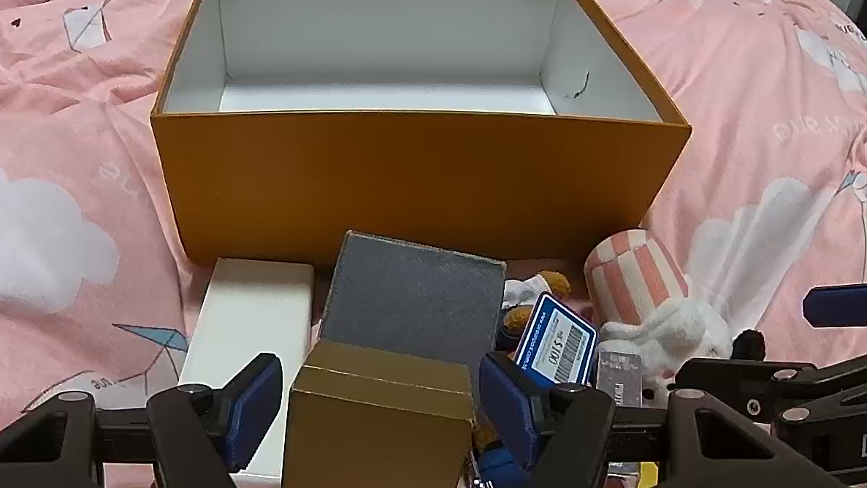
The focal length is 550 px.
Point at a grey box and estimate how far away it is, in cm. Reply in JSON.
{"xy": [415, 301], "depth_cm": 22.9}
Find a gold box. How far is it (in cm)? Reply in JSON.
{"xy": [379, 426], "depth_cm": 16.3}
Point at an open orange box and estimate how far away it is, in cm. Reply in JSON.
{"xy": [415, 177], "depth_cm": 29.3}
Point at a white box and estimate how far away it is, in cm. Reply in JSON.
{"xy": [250, 332], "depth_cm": 28.1}
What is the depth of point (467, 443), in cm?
16.2
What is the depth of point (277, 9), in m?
0.42
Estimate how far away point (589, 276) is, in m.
0.29
